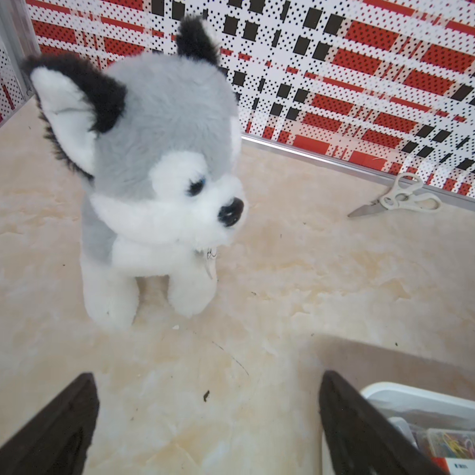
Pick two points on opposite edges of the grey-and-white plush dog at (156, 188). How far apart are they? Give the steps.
True size: about 22.1 cm
Edge pixels: (124, 59), (188, 315)
Size in the image = sqrt((188 - 124)^2 + (315 - 59)^2) = 264 px
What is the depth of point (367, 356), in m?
0.303
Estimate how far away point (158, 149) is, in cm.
13.2
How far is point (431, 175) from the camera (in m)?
0.520
